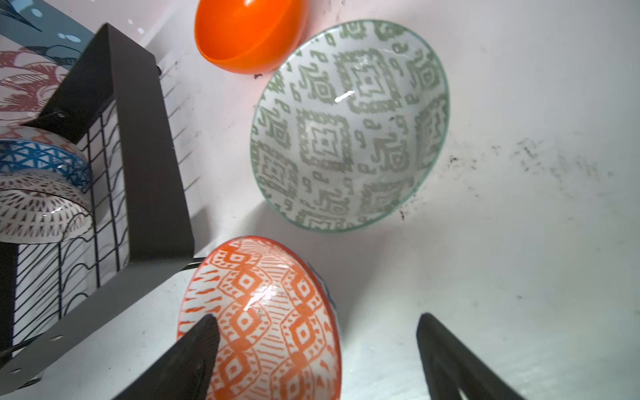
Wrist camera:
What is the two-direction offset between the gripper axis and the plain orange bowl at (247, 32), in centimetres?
Left 7.2 centimetres, up 12.5 centimetres
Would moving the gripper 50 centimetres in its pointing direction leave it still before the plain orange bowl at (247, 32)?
Nope
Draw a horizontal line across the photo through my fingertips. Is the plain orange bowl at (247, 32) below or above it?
Above
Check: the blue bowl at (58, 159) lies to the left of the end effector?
Yep
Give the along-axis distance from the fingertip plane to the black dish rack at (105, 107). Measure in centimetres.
28.8 centimetres
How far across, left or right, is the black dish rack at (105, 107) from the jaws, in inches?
Left 12.6 inches
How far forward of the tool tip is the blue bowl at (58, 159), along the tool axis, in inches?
8.5 inches
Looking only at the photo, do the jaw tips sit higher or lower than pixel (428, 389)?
Higher
